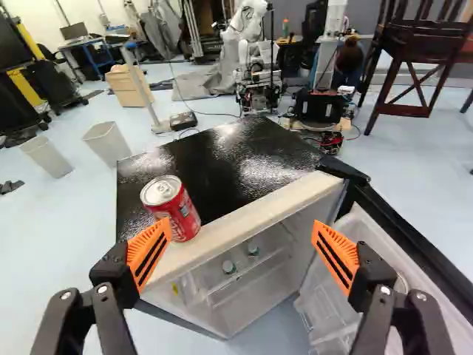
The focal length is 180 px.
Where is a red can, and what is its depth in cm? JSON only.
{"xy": [176, 206], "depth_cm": 26.1}
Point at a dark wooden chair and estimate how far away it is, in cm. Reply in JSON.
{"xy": [423, 46], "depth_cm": 121.3}
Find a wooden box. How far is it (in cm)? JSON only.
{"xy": [129, 86], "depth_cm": 287.0}
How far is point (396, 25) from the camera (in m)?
1.334
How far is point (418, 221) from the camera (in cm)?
112.0
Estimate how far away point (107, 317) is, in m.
0.087
